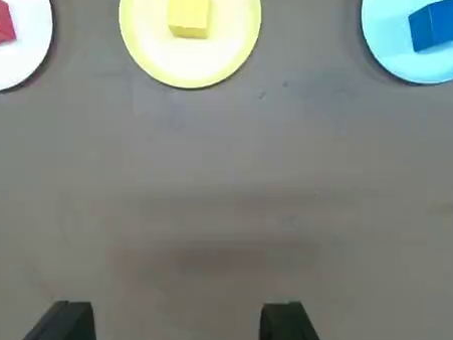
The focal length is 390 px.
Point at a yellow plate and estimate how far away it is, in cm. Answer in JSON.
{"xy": [180, 62], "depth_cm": 52.2}
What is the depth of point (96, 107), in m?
0.54
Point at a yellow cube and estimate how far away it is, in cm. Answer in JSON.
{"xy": [189, 2], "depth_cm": 46.6}
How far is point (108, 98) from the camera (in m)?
0.54
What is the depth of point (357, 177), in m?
0.55
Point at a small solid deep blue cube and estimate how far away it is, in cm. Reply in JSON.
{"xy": [441, 22], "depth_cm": 46.8}
